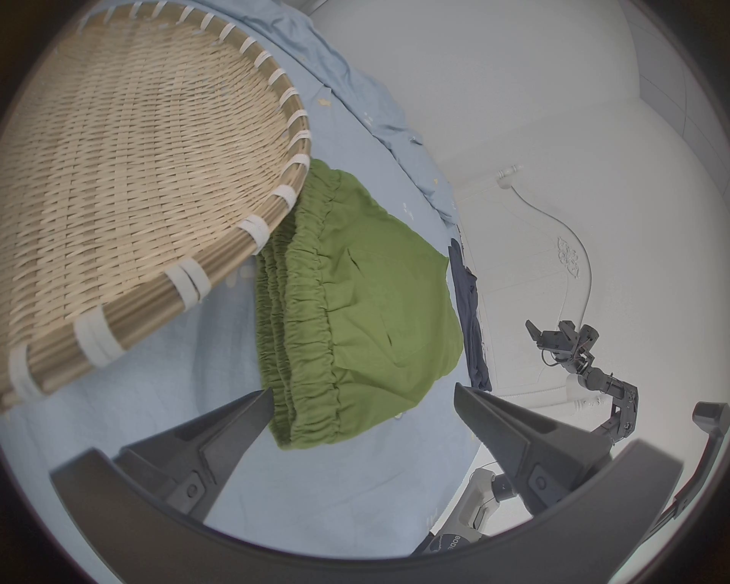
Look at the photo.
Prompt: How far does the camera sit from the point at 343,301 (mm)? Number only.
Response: 136

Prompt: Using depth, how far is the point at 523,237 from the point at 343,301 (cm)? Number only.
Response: 121.0

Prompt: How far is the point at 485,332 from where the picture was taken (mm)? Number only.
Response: 915

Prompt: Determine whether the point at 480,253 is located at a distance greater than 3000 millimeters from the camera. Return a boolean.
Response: False

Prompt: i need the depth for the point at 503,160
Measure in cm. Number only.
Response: 108.6

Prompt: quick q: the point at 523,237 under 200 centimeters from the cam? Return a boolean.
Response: True

